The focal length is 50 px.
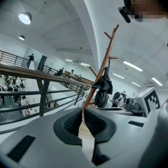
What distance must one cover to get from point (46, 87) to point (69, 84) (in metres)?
3.475

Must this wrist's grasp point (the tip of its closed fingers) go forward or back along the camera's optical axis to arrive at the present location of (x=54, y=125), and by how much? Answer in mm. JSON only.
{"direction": "back", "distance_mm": 66}

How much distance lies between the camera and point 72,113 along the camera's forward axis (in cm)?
7.9

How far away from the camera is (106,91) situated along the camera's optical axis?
0.294m

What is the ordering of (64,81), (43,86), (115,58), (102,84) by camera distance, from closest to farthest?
(102,84) → (115,58) → (43,86) → (64,81)

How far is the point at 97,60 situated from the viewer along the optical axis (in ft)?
7.848

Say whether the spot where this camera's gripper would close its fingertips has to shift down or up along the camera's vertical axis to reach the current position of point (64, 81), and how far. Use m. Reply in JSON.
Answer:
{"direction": "up", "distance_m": 0.101}

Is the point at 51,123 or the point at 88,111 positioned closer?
the point at 51,123

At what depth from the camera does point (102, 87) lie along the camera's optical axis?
28.8cm

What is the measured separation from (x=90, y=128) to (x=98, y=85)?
9.92 inches

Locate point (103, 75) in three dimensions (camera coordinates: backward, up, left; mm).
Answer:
(-335, 59, -135)

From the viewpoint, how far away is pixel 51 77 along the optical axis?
58.3 cm

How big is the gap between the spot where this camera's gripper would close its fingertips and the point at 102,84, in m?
0.222

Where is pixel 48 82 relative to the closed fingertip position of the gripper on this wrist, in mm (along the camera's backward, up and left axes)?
(-441, 67, 455)

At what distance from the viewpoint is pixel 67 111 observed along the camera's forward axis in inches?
3.26

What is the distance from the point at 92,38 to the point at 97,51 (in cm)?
63.6

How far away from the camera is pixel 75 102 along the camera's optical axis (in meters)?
1.813

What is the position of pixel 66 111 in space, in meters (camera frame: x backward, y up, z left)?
(-0.084, -0.052, 0.034)

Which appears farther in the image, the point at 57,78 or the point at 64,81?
the point at 64,81

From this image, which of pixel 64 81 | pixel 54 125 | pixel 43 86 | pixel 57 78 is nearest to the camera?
pixel 54 125

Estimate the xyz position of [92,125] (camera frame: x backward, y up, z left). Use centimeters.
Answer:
(-7.5, -7.7, -1.6)

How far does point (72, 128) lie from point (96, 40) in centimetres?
189.1

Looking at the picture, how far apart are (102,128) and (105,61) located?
39.2 centimetres

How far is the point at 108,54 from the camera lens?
0.333 m

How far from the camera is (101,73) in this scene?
344mm

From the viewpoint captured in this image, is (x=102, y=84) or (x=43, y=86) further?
(x=43, y=86)

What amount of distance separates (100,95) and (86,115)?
218mm
